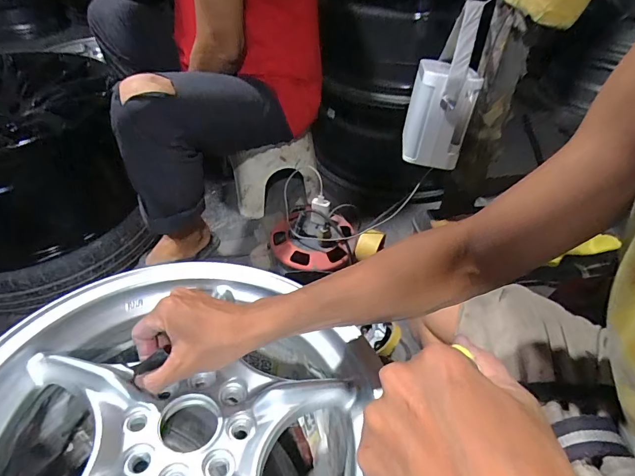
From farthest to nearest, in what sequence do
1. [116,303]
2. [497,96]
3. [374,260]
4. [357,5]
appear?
[357,5], [497,96], [116,303], [374,260]

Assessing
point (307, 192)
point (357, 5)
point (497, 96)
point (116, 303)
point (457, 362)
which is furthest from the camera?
point (307, 192)

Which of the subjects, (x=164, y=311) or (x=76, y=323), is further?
(x=76, y=323)

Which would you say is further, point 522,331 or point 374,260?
point 522,331

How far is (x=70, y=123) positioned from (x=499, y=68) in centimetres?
77.7

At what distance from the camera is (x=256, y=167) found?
0.992 metres

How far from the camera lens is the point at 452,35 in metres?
0.717

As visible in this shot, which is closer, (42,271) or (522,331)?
(522,331)

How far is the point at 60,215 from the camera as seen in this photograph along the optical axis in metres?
0.752

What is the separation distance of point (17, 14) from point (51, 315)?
160.2cm

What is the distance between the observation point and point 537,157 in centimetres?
144.8

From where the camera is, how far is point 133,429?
0.373 m

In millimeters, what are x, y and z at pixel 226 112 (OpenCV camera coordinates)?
(-164, -228, 687)

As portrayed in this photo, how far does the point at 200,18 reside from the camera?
25.23 inches

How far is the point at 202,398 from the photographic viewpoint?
15.56 inches

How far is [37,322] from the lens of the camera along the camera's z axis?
0.400 m

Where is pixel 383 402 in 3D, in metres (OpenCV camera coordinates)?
(0.033, 0.081, 0.187)

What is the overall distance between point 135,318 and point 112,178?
0.450 m

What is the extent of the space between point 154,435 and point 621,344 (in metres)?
0.408

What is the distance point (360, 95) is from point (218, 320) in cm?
71.5

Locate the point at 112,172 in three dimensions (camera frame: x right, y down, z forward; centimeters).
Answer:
(-43.5, -13.9, 80.1)

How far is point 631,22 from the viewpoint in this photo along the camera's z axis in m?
1.118

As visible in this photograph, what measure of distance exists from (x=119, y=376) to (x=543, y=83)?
4.808ft
